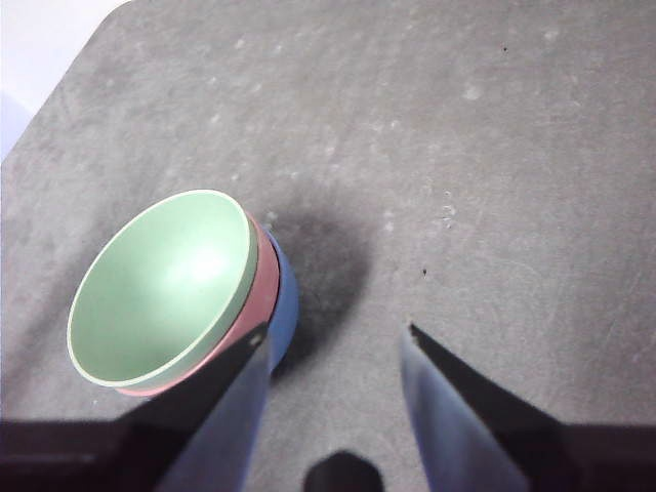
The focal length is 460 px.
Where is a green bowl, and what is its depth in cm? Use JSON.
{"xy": [165, 289], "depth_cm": 39.0}
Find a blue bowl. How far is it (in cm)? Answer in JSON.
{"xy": [283, 320], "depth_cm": 32.0}
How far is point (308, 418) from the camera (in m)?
0.34
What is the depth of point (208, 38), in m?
0.69
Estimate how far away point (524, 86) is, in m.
0.41
